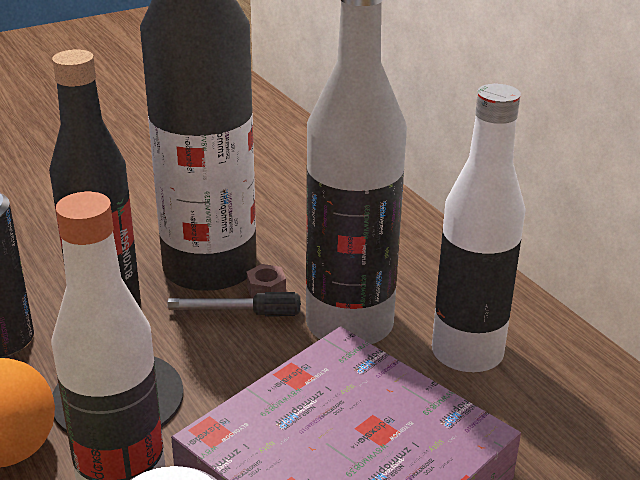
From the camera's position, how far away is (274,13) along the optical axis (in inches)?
60.69

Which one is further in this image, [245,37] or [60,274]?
[60,274]

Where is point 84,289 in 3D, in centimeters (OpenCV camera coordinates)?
(-13.5, 2.8, 55.3)

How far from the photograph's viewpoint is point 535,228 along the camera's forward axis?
1.117 metres

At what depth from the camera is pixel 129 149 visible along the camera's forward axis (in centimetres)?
109.3

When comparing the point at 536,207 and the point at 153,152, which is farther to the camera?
the point at 536,207

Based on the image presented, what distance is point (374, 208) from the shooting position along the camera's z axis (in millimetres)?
731

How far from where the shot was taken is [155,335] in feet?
2.661

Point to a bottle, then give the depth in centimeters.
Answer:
[481,241], 70.9 centimeters

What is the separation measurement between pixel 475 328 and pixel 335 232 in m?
0.133

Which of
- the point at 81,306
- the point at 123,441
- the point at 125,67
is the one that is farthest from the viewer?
the point at 125,67

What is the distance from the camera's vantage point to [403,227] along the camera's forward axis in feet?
3.148

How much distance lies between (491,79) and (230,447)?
628 mm

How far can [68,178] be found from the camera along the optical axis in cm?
74.6

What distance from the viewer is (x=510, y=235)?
711 mm

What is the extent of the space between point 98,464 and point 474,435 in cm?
24.9

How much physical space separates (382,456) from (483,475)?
6.8 centimetres

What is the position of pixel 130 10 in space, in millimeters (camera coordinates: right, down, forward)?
(-291, -352, 1477)

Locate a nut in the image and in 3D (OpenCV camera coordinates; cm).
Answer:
[265, 279], at (-4.9, 3.6, 87.3)
